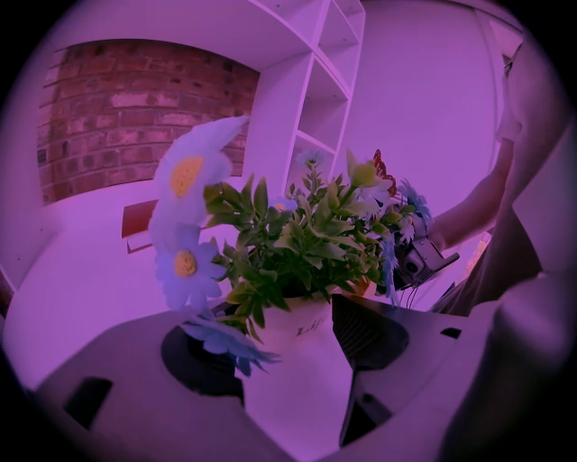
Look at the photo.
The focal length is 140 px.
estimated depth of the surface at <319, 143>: 40.3 centimetres
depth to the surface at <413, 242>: 14.3 centimetres
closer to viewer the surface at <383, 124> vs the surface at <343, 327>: the surface at <343, 327>
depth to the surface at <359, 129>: 67.4 centimetres
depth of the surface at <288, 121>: 31.2 centimetres
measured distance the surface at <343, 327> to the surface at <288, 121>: 43.7 centimetres
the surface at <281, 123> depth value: 32.8 centimetres
